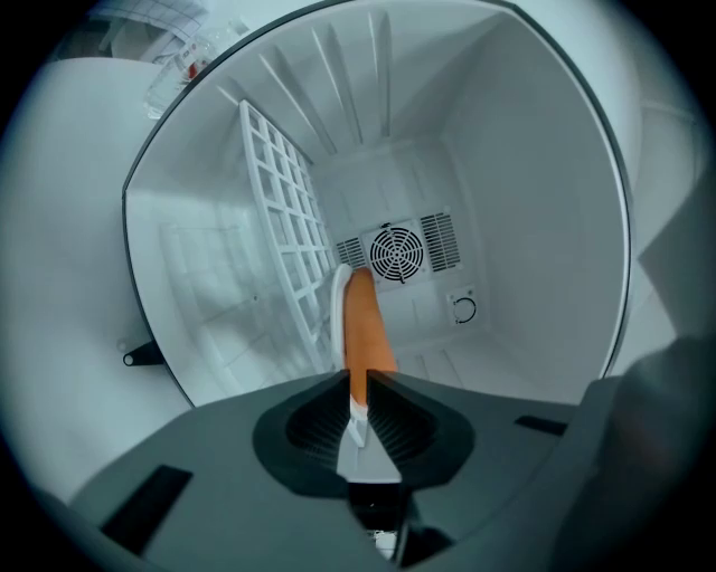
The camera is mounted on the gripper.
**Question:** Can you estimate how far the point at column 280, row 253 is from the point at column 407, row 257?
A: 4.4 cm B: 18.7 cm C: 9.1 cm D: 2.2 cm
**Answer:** B

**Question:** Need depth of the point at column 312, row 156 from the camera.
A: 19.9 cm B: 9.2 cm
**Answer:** A

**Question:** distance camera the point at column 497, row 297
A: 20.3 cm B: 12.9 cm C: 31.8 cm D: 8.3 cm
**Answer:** A

